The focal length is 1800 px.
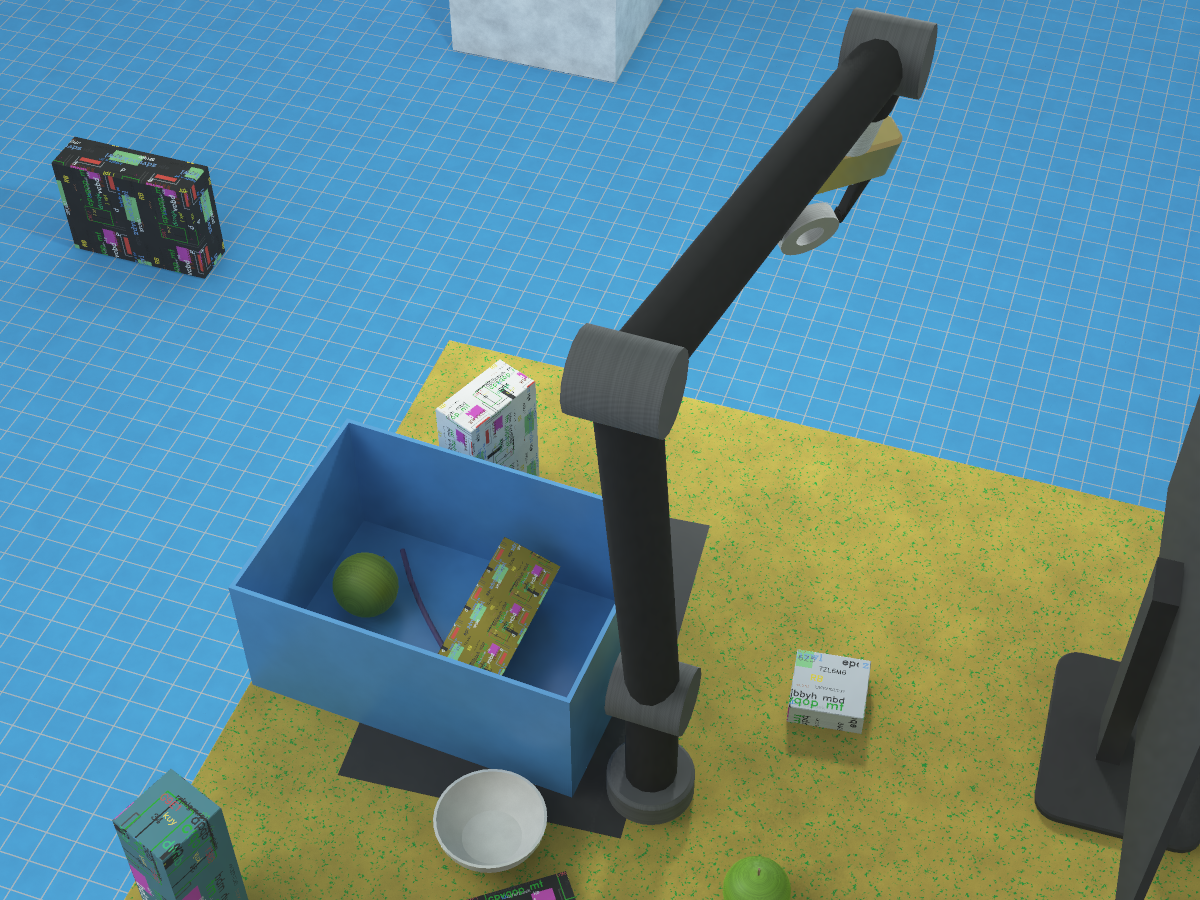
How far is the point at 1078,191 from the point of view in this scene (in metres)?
3.800

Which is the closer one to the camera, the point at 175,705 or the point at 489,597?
the point at 489,597

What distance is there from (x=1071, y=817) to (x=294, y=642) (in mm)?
820

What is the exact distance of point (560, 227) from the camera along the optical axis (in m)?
3.727

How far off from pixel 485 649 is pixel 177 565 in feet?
4.488

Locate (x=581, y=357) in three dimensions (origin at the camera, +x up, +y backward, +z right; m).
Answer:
(0.066, -1.290, -0.013)

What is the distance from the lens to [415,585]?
2.051 metres

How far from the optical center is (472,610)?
191.4 centimetres

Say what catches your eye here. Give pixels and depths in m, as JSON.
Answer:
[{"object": "bowl", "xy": [490, 820], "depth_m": 1.846}, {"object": "box", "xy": [829, 691], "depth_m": 1.924}]

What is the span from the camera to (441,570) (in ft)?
6.799

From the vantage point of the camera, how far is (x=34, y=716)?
290.2 cm

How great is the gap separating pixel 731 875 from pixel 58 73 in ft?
9.856

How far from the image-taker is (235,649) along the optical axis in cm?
299.2

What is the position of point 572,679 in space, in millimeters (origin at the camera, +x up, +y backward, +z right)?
(-251, -1967, -30)

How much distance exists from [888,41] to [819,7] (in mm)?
2755

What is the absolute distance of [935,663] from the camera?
198.4 centimetres

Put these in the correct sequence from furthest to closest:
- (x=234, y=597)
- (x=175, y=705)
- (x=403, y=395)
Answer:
1. (x=403, y=395)
2. (x=175, y=705)
3. (x=234, y=597)

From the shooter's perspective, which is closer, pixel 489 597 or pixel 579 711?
pixel 579 711
